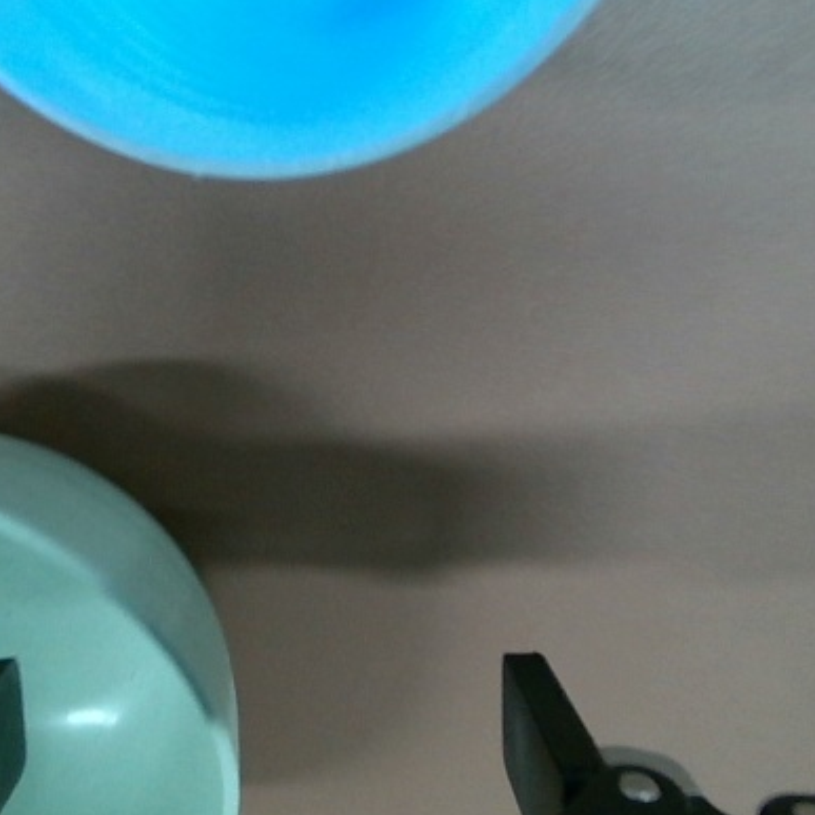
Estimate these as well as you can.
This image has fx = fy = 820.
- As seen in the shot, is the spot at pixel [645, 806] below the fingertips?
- Yes.
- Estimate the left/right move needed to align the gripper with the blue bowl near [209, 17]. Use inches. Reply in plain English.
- My estimate is 0.4 inches left.
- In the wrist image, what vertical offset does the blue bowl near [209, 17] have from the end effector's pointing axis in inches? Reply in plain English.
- Around 4.9 inches up, I think.
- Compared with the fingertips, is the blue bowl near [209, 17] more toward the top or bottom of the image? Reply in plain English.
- The blue bowl near [209, 17] is closer to the top edge than the fingertips.
